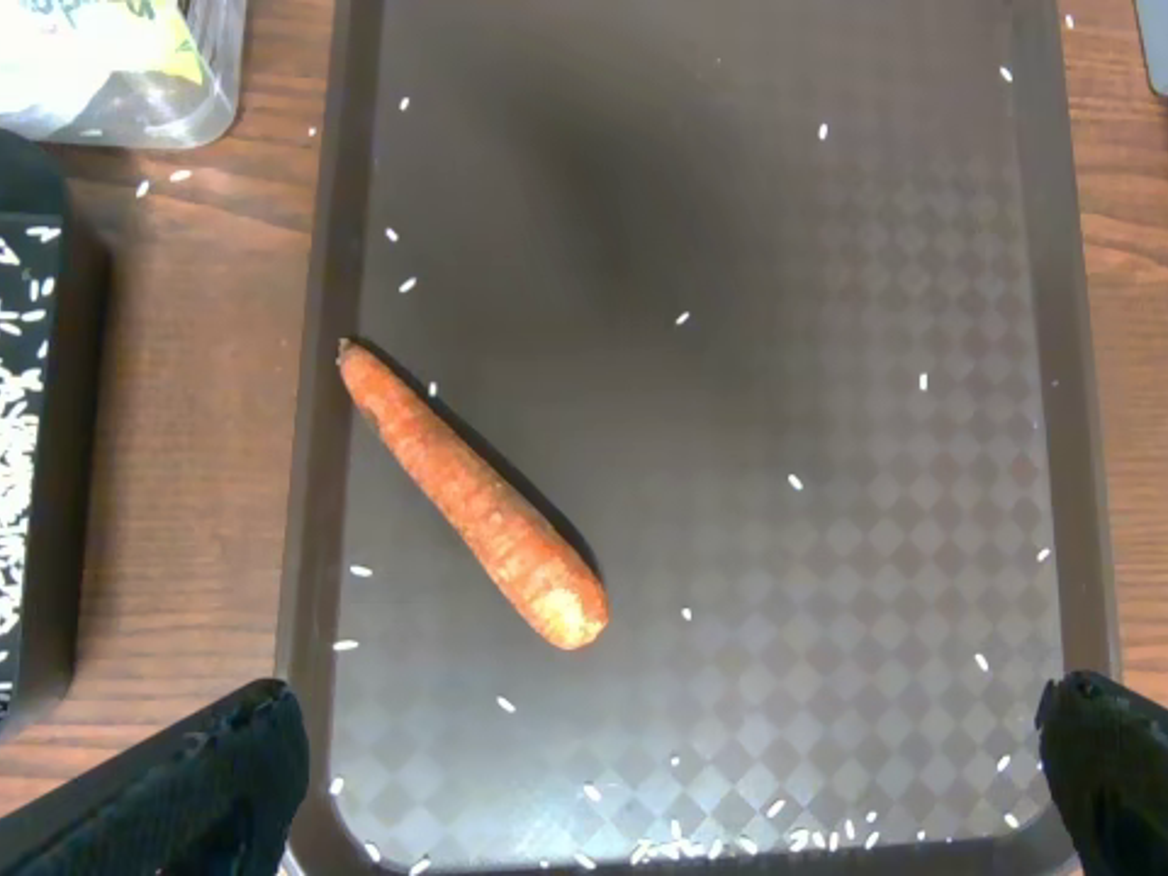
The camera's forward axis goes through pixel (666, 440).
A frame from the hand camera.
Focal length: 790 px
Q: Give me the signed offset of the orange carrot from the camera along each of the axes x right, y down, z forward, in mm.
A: (-62, 18, 254)
